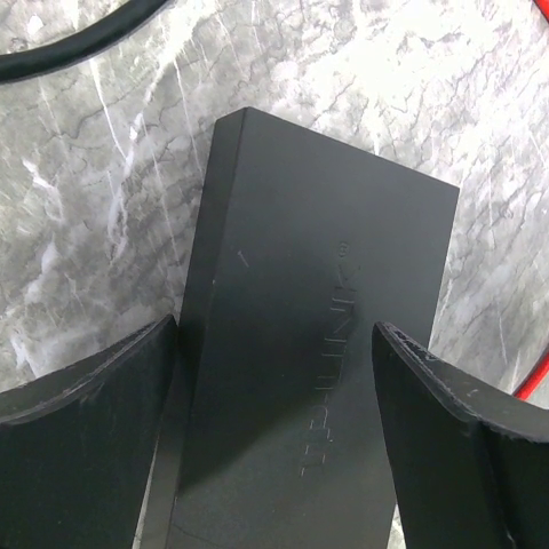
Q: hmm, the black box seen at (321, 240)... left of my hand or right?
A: Right.
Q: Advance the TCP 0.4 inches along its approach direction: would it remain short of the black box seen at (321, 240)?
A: Yep.
